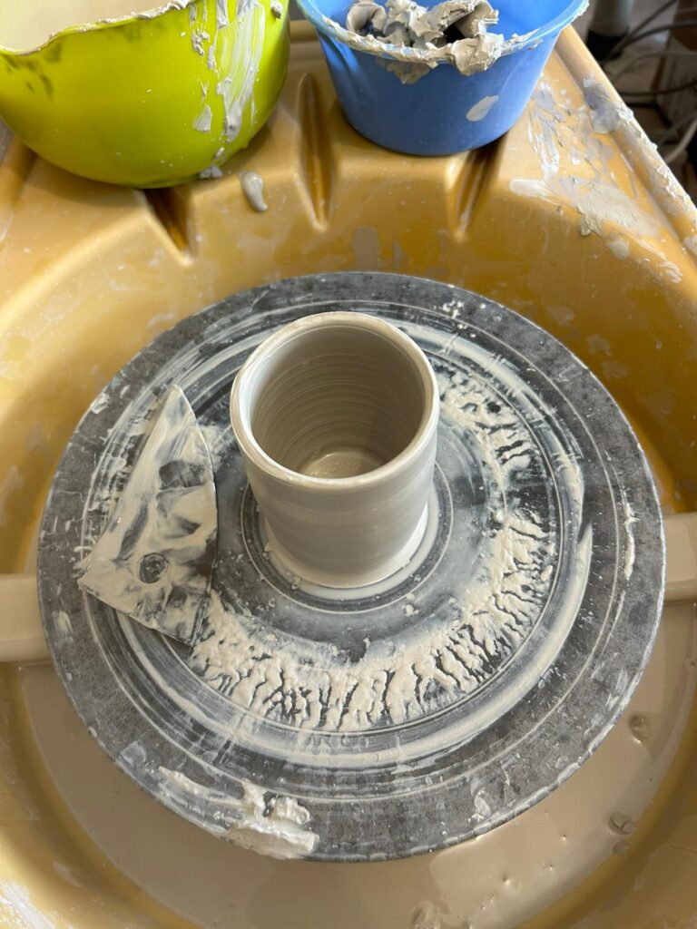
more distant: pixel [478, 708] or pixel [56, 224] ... Pixel [56, 224]
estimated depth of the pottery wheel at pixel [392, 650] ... 17.8 in
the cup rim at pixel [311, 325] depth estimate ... 16.8 in
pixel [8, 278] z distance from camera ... 22.1 in
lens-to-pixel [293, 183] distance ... 23.9 in
